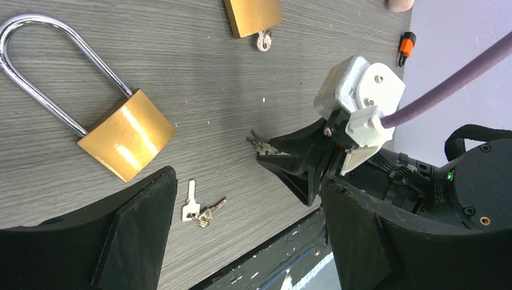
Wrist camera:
> Looking through the wrist camera, on which side of the gripper would you find the padlock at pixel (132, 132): left or right?
left
> Holding the padlock still, which way must the gripper be shifted, right or left as the camera sees it, to end up at the padlock?
left
